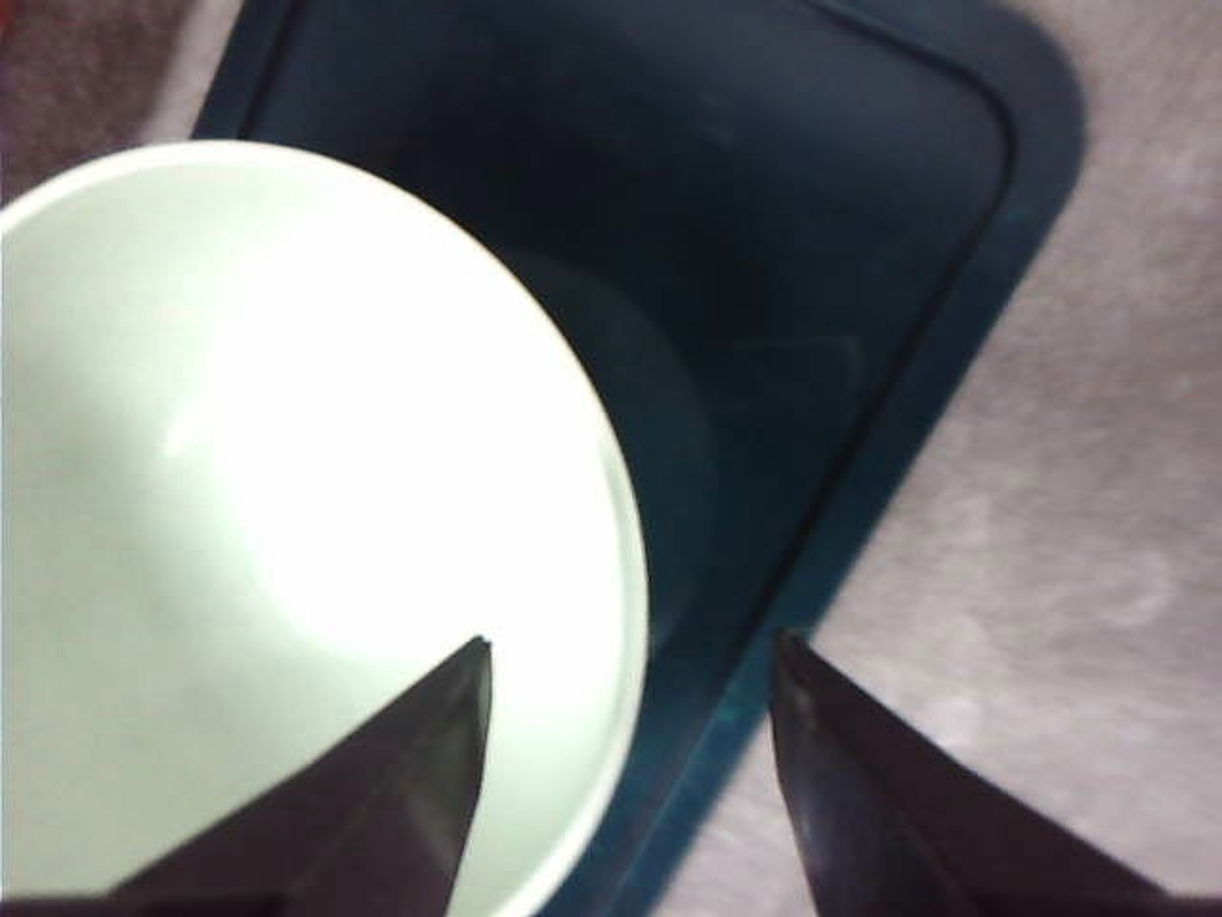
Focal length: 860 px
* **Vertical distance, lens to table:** 0.173 m
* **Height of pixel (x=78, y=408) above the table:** 0.041 m
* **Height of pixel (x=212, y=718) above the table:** 0.021 m
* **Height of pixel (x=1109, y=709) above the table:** 0.000 m
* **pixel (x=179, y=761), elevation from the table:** 0.028 m
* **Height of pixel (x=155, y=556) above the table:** 0.023 m
